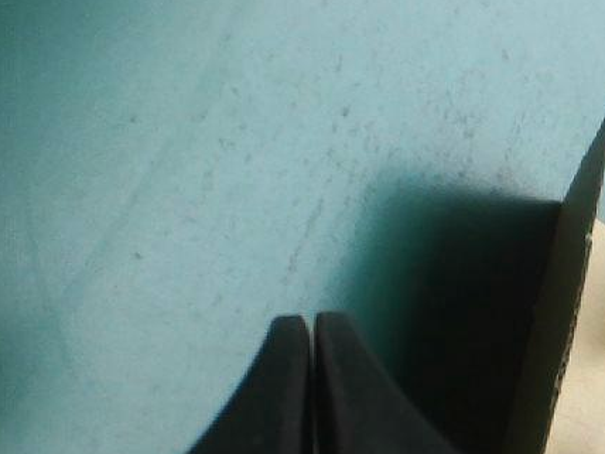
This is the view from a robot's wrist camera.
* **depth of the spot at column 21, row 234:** 9 inches
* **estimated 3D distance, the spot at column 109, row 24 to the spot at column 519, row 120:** 8 inches
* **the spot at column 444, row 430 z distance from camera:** 12 inches
